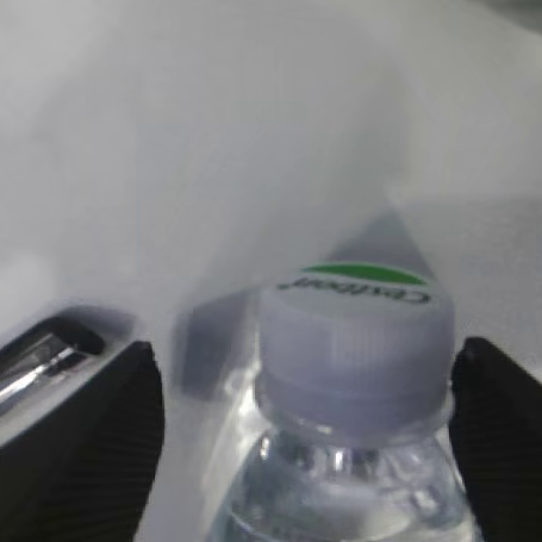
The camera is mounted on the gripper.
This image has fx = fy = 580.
Input: Robot, is the white cap seen at 356,334 under 2 inches from your finger tips? Return a boolean.
Output: true
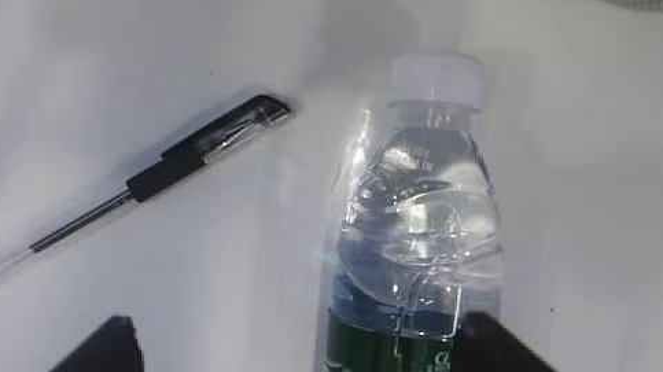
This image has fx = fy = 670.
Input: Robot, is the white cap seen at 449,77 under 9 inches from your finger tips? Return a boolean.
Output: true
